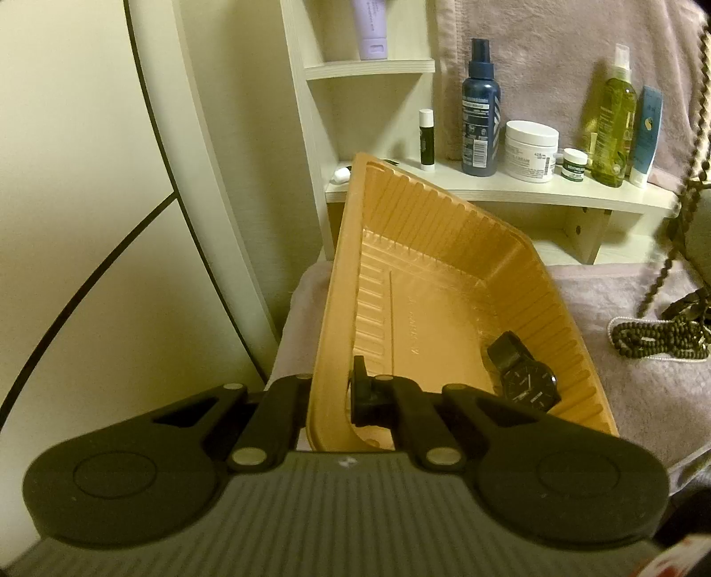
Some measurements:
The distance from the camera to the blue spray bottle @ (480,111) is 27.9 cm.
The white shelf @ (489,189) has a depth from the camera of 30.6 cm.
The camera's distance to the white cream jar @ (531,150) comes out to 28.6 cm.
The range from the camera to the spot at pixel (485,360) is 25.3 cm.
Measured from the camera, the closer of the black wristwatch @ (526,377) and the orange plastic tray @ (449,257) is the black wristwatch.
